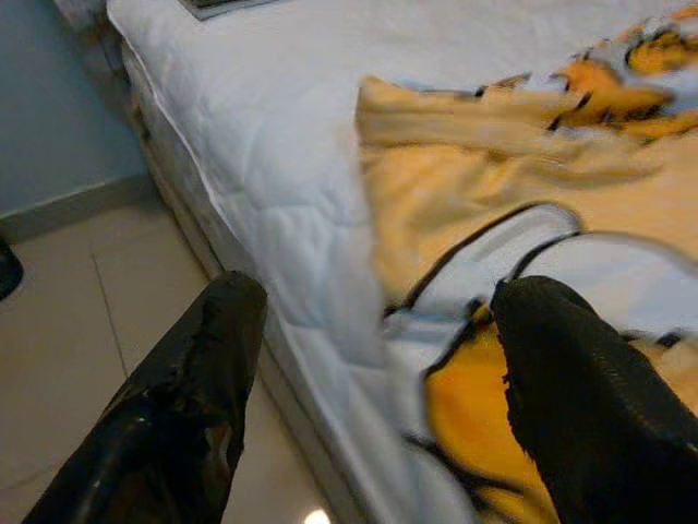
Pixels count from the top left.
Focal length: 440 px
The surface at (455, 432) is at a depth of 21.5 cm.
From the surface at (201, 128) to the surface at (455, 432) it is 53.7 cm.
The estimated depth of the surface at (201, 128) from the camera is 60.9 cm.
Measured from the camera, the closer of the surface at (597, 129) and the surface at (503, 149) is the surface at (503, 149).
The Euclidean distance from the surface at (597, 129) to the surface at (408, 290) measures 25.3 cm.
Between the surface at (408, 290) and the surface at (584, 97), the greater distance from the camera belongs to the surface at (584, 97).
